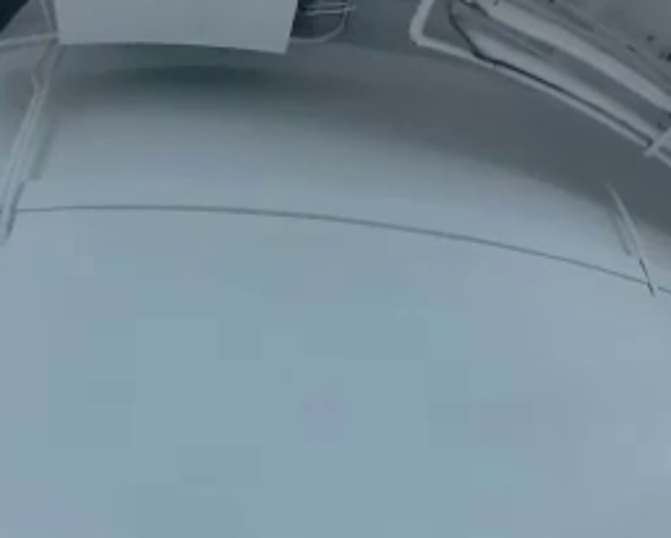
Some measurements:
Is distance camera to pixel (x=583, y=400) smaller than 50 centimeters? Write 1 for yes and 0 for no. 0
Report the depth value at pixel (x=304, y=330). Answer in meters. roughly 1.035 meters
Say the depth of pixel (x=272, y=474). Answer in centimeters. roughly 78.5 centimeters
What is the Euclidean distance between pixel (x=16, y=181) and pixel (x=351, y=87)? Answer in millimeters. roughly 1458 millimeters
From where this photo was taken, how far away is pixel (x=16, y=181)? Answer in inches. roughly 42.1 inches
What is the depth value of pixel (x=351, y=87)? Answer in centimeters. roughly 192.2 centimeters
